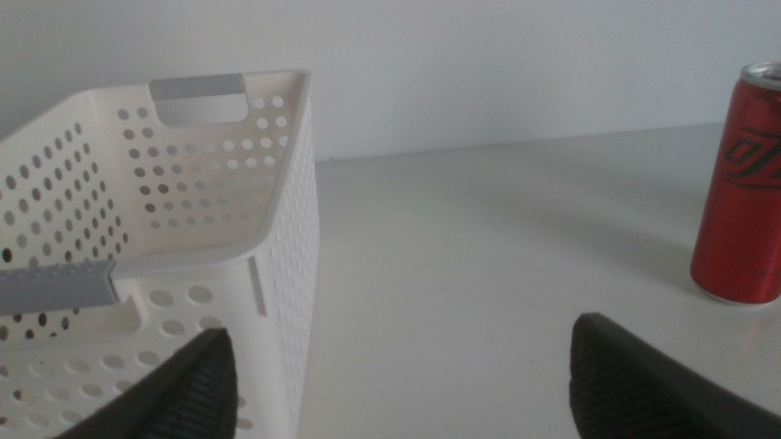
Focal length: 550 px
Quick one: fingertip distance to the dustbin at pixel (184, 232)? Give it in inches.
That's about 16.3 in.
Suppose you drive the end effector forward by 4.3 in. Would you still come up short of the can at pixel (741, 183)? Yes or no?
Yes
